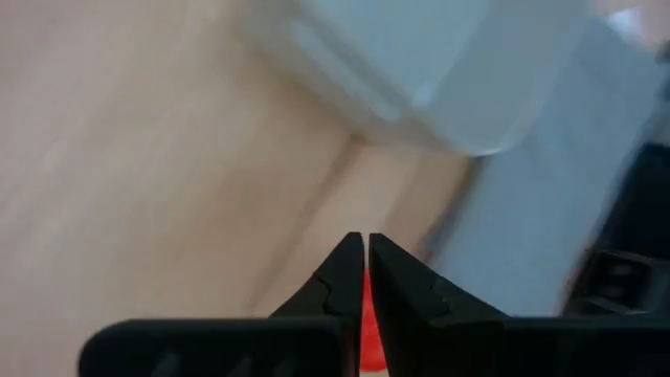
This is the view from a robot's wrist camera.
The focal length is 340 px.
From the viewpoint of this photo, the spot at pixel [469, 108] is 166 mm away.
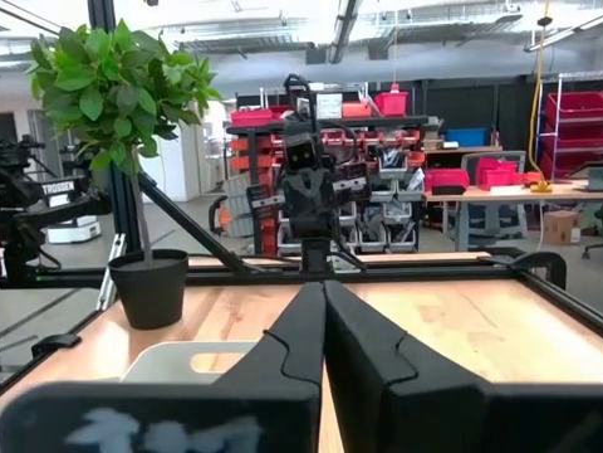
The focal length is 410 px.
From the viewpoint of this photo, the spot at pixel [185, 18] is 4650 mm away.
